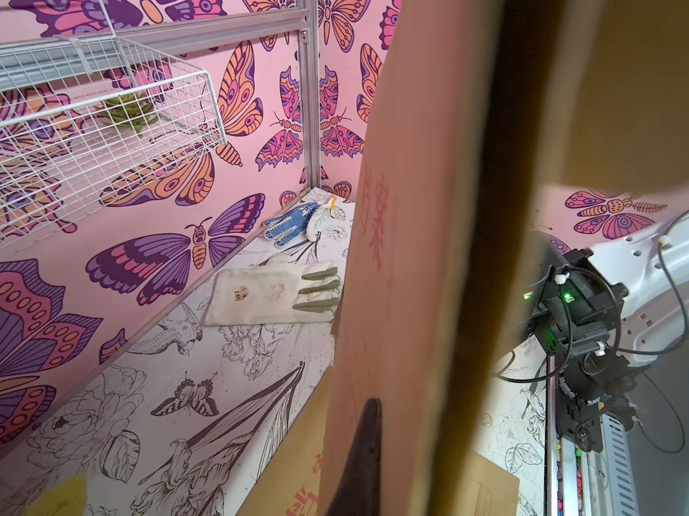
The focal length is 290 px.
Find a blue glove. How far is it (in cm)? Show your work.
Position in the image: (285, 226)
Endpoints: (265, 237), (312, 216)
Apparent span = sqrt((312 - 265)**2 + (237 - 216)**2) = 51 px
True span ~ 13.2 cm
Distance from the camera = focal length * true span / apparent span = 290 * 13.2 / 51 = 75.1 cm
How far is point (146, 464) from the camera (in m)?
0.403
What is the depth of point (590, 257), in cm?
30.7
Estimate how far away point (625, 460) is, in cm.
49.2
